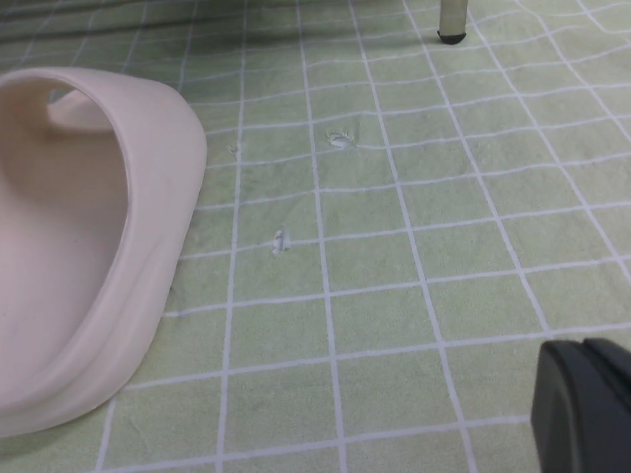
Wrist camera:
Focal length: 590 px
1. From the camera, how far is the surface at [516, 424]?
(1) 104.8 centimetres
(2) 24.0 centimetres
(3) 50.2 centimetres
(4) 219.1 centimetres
2
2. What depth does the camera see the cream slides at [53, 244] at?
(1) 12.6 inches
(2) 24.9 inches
1
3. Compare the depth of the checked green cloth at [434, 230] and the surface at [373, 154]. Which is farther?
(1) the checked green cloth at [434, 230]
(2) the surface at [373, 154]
2
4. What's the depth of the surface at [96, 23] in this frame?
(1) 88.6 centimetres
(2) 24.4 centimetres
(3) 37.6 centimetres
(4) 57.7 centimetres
4
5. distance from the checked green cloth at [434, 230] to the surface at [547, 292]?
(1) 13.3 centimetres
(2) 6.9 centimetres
2
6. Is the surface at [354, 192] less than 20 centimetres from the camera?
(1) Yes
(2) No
2
